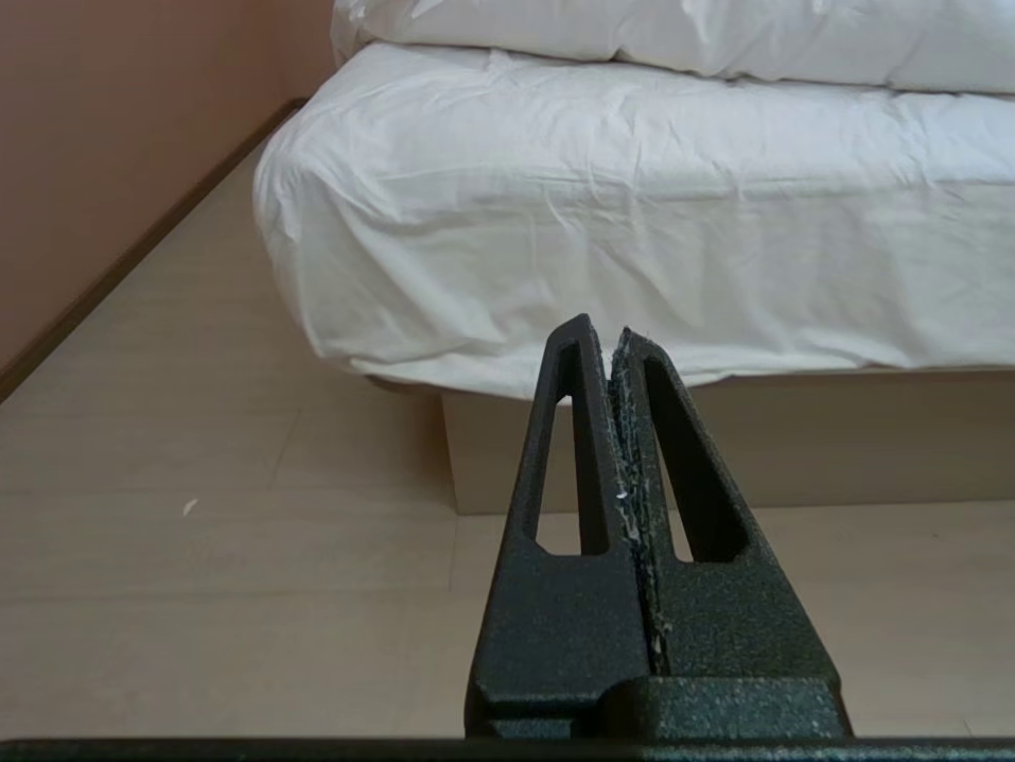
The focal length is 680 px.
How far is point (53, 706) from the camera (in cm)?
78.7
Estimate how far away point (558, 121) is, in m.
0.719
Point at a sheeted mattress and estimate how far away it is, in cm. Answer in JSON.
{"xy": [814, 227], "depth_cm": 69.4}
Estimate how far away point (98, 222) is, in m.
1.512
